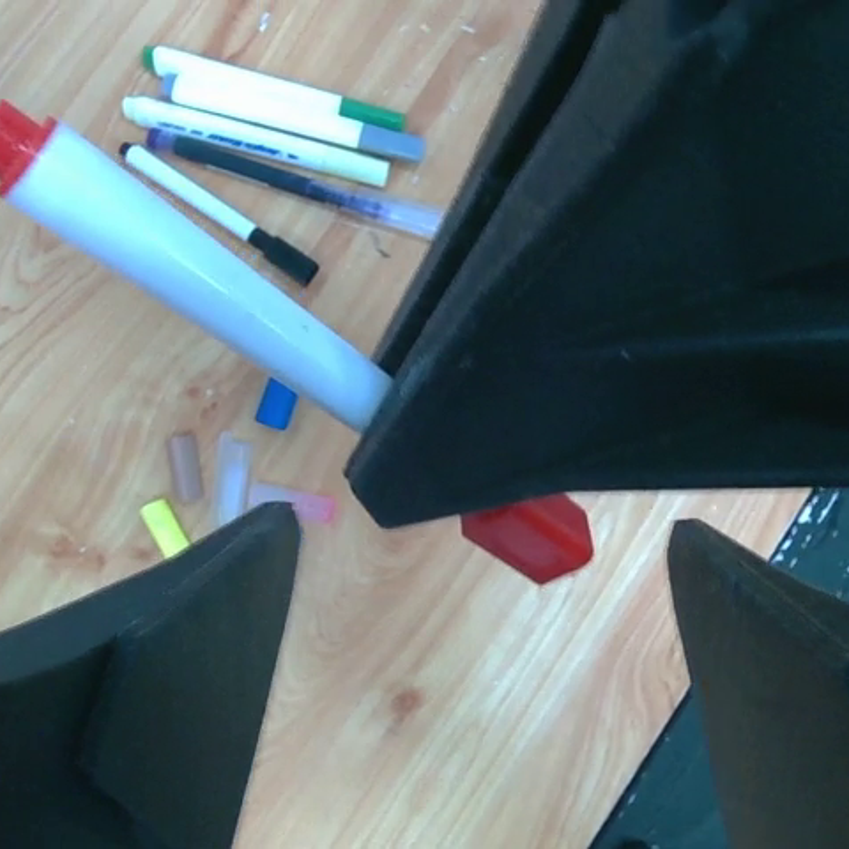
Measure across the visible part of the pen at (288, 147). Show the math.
Actual size ≈ 12.4 cm
Edges: (123, 106), (387, 172)
Size in pixels = √((387 - 123)² + (172 - 106)²) = 272 px
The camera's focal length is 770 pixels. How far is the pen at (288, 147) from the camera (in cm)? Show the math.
Depth = focal length × actual size / size in pixels = 770 × 12.4 / 272 = 35.1 cm
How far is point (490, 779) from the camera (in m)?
0.368
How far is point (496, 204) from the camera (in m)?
0.091
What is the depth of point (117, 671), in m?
0.079
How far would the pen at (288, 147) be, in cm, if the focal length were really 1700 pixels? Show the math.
Depth = focal length × actual size / size in pixels = 1700 × 12.4 / 272 = 77.5 cm
